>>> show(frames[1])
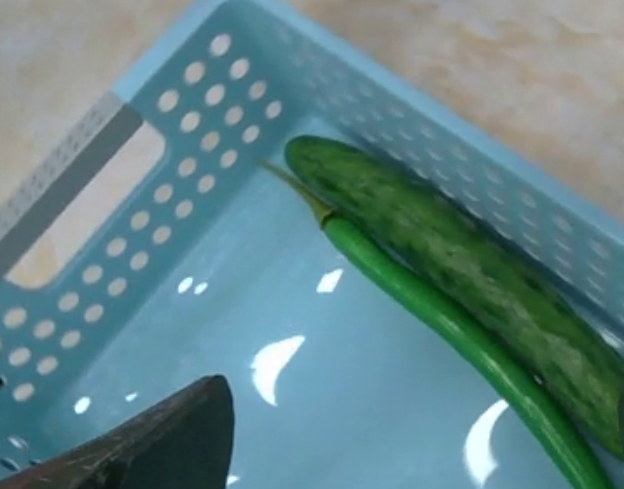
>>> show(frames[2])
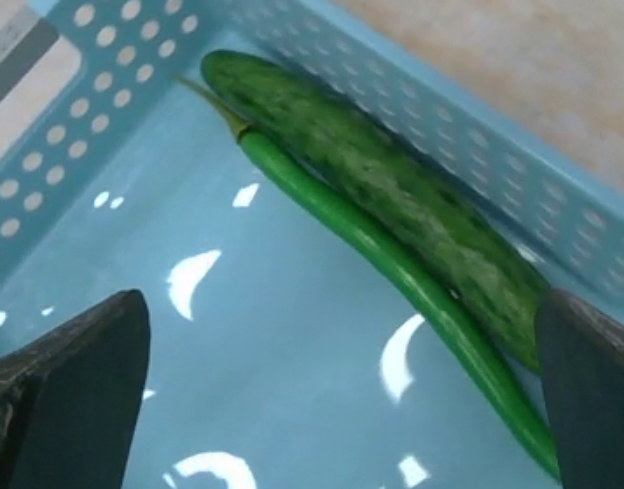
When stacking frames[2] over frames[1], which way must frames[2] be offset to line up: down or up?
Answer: Down
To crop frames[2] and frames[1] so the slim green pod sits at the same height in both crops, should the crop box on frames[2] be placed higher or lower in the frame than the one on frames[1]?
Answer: Higher
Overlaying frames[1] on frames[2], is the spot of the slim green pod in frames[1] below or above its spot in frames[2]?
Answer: Below
